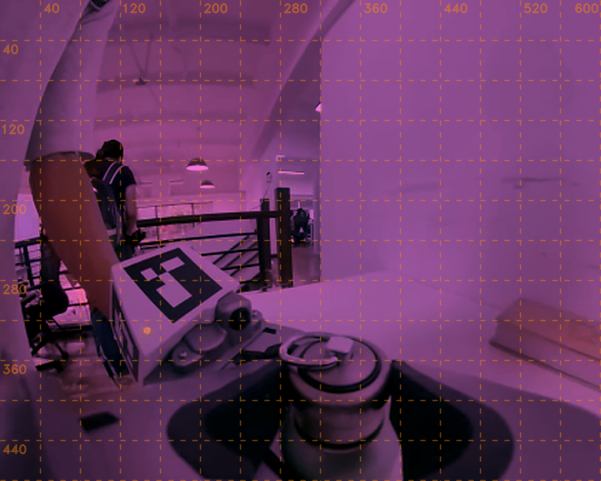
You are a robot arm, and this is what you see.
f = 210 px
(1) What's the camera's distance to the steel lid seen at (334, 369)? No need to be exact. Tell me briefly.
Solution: That's 91 mm.
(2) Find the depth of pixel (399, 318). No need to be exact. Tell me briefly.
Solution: The camera is 367 mm from pixel (399, 318).
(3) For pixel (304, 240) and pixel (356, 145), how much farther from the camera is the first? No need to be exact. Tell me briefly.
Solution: Estimated 4805 mm.
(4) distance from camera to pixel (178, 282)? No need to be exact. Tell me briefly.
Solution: Pixel (178, 282) sits about 137 mm away.
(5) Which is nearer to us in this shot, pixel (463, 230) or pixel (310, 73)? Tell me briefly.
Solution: Pixel (463, 230), it seems.
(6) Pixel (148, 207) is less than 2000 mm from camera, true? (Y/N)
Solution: N
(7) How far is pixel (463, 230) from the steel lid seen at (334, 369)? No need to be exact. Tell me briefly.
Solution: Around 506 mm.
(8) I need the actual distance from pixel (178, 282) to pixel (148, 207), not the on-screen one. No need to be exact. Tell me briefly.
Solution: My estimate is 6278 mm.
